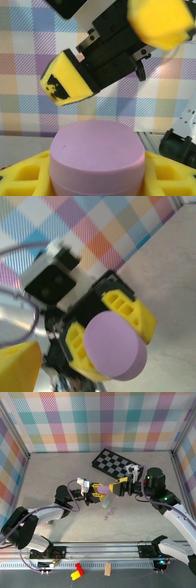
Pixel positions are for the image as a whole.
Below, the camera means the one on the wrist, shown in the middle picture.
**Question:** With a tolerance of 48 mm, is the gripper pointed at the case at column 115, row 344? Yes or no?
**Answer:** Yes.

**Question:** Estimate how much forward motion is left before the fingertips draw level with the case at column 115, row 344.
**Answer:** I'd say 33 mm.

